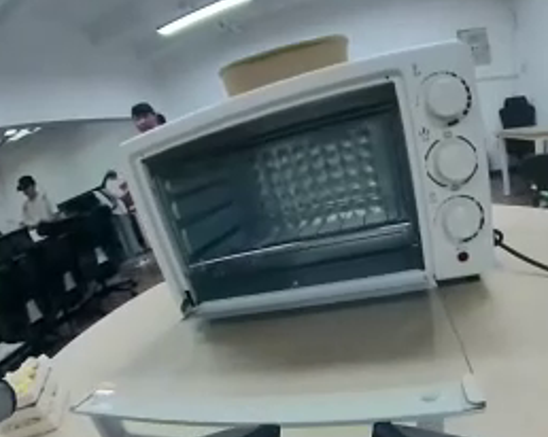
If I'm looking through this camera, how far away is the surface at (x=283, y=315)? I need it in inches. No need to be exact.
16 in
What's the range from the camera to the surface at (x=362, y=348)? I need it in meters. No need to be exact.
0.29 m
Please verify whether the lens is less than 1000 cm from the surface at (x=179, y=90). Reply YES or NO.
YES
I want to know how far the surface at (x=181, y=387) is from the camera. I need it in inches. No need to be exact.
13 in
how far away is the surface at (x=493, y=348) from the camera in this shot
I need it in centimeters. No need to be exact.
22 cm
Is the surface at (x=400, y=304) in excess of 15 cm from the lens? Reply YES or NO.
YES
